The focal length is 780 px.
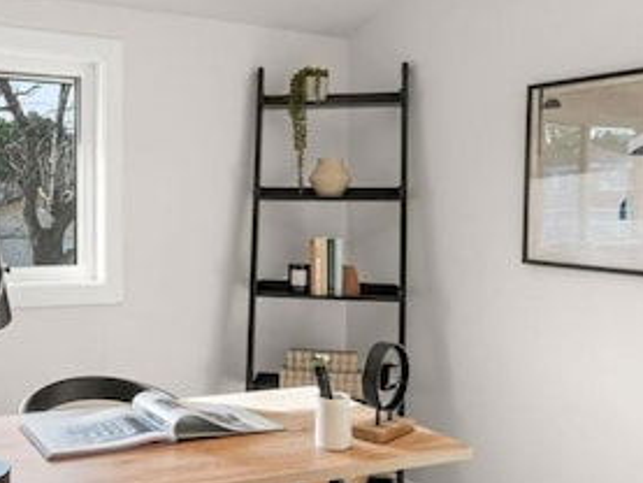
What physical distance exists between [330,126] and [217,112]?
1.94ft

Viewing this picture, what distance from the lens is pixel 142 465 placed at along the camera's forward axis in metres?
1.53

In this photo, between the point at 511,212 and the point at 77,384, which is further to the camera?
the point at 511,212

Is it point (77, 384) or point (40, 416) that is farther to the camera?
point (77, 384)

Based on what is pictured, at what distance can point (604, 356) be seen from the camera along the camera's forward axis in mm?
2682

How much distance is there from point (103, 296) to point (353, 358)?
1.05 metres

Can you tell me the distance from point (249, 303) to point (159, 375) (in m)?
0.49

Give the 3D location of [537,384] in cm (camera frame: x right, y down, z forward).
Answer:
(71, 48, 288)

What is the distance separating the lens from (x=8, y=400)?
275 cm

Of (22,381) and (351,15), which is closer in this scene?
(22,381)

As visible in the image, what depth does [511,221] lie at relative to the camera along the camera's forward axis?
295 centimetres

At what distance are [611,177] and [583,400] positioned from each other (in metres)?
0.72

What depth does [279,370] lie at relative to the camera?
3.47 m

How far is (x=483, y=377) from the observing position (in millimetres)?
3065

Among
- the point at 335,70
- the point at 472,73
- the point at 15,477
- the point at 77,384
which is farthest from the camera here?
the point at 335,70

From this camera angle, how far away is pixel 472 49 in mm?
3052

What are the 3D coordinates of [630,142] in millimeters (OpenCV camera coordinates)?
(891, -299, 2544)

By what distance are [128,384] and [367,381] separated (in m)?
0.76

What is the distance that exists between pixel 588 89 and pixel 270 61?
1.31 m

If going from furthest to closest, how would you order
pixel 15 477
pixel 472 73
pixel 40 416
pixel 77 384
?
1. pixel 472 73
2. pixel 77 384
3. pixel 40 416
4. pixel 15 477

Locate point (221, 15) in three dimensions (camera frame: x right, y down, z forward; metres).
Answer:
(-0.42, -0.93, 3.18)

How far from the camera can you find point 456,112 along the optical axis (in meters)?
3.13

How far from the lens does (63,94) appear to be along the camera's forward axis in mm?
2987
